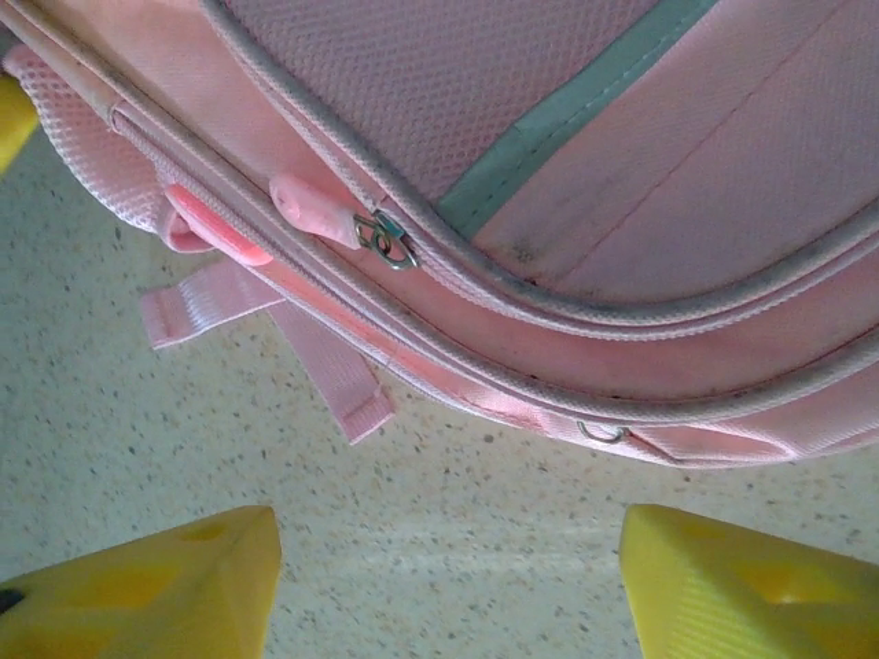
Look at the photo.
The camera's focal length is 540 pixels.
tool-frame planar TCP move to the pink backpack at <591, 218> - 0.025 m right, 0.049 m up.
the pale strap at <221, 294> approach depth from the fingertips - 0.154 m.
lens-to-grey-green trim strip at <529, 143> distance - 0.094 m.
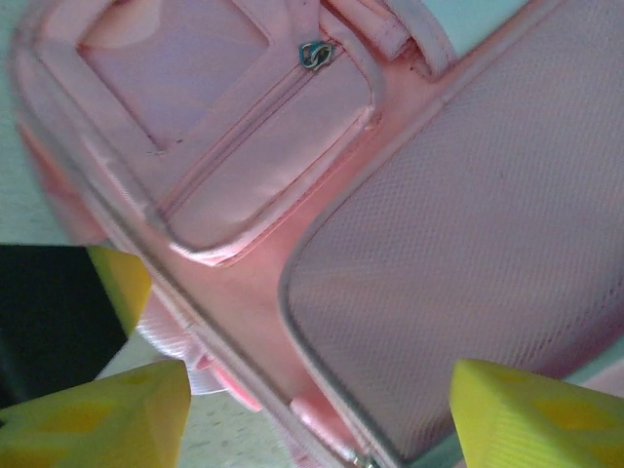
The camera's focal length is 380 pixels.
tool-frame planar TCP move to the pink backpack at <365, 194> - 0.017 m right, 0.024 m up.
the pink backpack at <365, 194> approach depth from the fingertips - 0.066 m.
